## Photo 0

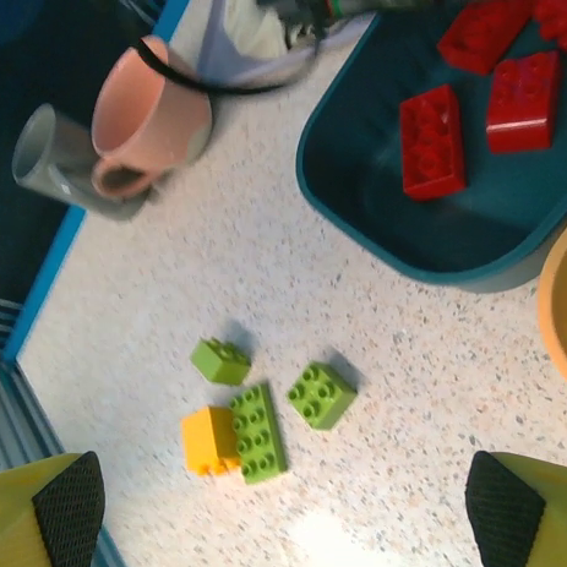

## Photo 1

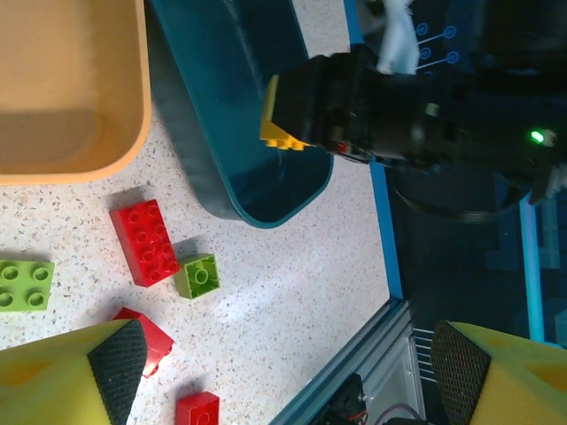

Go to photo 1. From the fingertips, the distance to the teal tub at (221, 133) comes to eleven inches.
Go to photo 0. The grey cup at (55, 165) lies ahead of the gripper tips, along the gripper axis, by fifteen inches.
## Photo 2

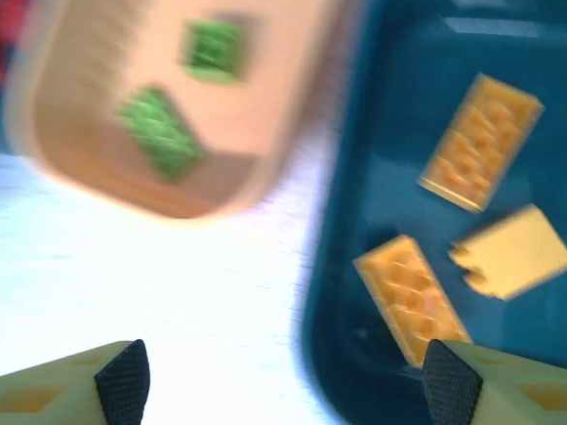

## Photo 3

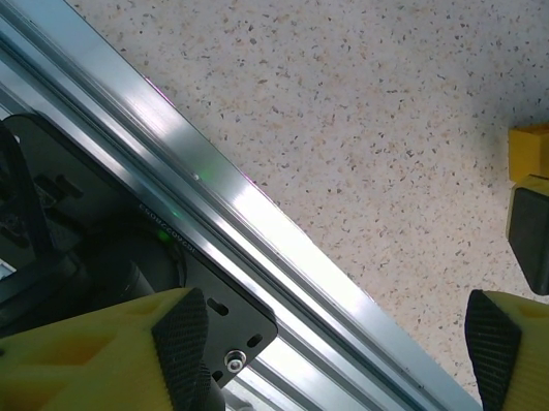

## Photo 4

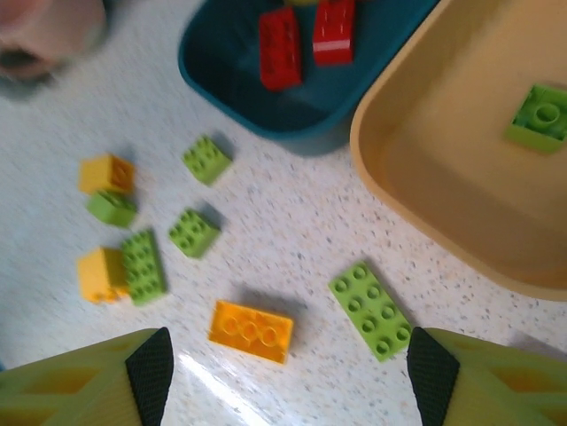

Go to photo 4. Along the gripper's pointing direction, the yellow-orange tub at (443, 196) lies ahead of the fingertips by six inches.
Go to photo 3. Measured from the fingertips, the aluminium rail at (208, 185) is seven inches away.
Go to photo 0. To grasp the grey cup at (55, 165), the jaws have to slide left.
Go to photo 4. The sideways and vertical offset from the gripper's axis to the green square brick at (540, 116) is six inches to the right and one inch up.
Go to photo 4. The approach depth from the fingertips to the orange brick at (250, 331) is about five inches.
